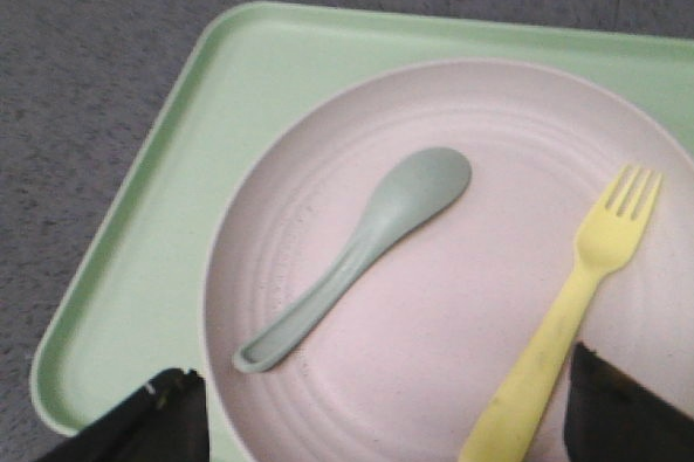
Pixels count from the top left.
Input: Lateral offset, tool tip to the plate @ (355, 428)?
Output: Left by 0.01 m
Input: How far away is the pale yellow fork @ (610, 233) from the hand's fingertips?
A) 0.10 m
B) 0.05 m
C) 0.35 m
D) 0.19 m
Output: D)
Input: From fingertips to the light green rectangular tray @ (269, 60), what's the distance?
A) 0.29 m
B) 0.18 m
C) 0.45 m
D) 0.71 m
Output: A)
